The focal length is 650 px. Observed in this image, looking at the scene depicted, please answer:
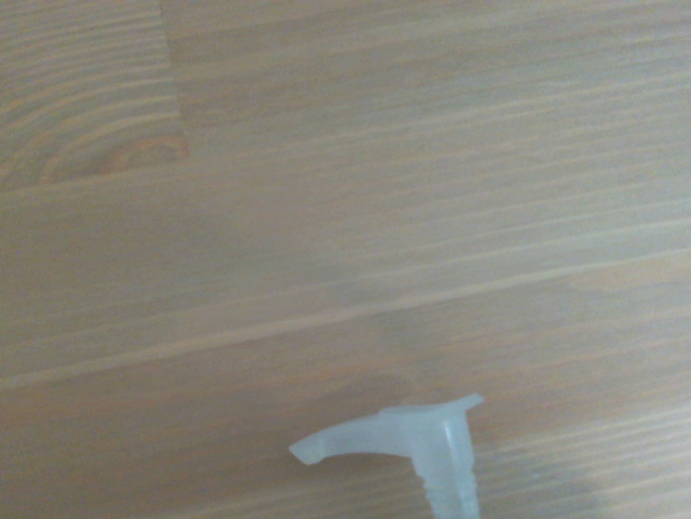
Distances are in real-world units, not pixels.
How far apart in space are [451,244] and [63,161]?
9.7cm

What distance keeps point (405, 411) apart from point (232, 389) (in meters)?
0.04

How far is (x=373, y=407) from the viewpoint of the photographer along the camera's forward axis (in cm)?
15.2

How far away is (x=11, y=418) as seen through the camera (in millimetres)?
150

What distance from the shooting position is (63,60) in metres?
0.17

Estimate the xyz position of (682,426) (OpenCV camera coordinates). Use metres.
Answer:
(0.078, 0.039, 0.153)

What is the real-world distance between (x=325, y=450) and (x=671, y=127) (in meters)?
0.12

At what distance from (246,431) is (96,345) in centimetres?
4.0

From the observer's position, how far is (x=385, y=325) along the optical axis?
0.510ft

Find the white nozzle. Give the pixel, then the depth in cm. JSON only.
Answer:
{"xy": [389, 438], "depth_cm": 14.9}

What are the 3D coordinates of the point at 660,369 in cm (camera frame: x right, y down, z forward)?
(7.4, 2.6, 15.5)

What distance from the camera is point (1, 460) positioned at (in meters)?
0.15

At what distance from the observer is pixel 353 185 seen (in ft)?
0.53

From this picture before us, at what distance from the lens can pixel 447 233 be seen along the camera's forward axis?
0.16 m

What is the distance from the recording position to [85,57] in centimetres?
16.6
